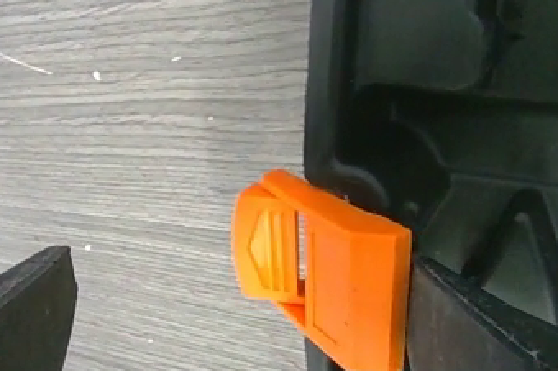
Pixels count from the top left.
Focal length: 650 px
Operator: left or right of the gripper, the latch @ [319, 289]?
Robot: right
Operator: i need the depth for the latch @ [319, 289]
Use cm. Leave out the unit.
Robot: 14.0
